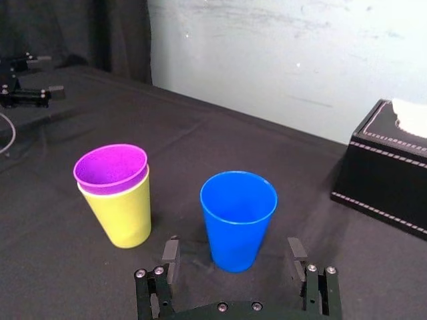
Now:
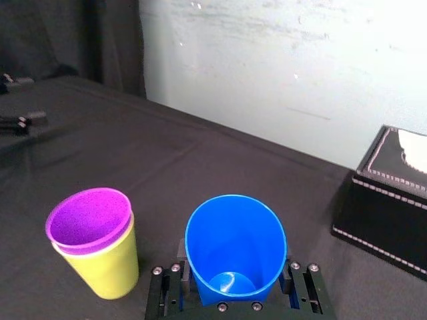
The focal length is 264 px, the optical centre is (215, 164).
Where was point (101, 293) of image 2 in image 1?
[117, 240]
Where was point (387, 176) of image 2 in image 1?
[381, 137]
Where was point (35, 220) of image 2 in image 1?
[54, 185]
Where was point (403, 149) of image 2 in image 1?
[396, 115]
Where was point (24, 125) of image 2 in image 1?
[45, 96]
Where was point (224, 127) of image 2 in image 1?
[229, 110]
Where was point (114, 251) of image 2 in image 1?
[131, 196]
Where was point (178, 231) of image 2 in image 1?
[187, 195]
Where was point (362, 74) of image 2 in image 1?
[362, 61]
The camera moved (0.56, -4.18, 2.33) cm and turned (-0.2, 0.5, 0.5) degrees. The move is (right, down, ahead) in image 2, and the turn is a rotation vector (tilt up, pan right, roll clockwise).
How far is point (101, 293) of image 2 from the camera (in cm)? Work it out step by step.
Same point in image 1: (117, 240)
Lens distortion: small
Corrected for the turn = (117, 240) rotated by (0.2, -0.5, -0.5) degrees = (115, 240)
Disparity in y = 240 - 293 = -53 px
Pixels from centre = 240 - 164 = 76 px
Depth = (focal length * move down - pixels from centre * move ahead) / disparity = (264 * (-4.18) - 76 * 2.33) / (-53) = (-1103.52 - 177.08) / (-53) = -1280.6 / (-53) = 24.2 cm
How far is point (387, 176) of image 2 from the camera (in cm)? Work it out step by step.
Same point in image 1: (381, 137)
Lens distortion: small
Corrected for the turn = (381, 137) rotated by (0.2, -0.5, -0.5) degrees = (378, 135)
Disparity in y = 135 - 176 = -41 px
Pixels from centre = 135 - 164 = -29 px
Depth = (focal length * move down - pixels from centre * move ahead) / disparity = (264 * (-4.18) - (-29) * 2.33) / (-41) = (-1103.52 - (-67.57)) / (-41) = -1035.95 / (-41) = 25.3 cm
